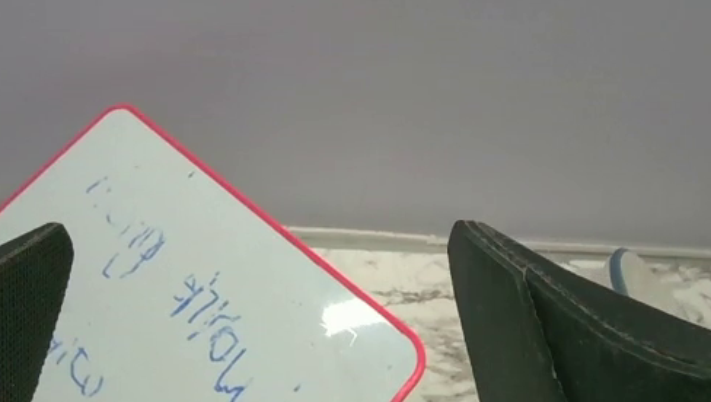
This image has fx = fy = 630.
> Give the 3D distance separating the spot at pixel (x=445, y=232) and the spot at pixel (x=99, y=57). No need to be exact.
roughly 479 mm
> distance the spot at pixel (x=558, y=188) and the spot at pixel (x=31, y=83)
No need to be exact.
roughly 661 mm
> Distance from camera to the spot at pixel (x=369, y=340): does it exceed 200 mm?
yes
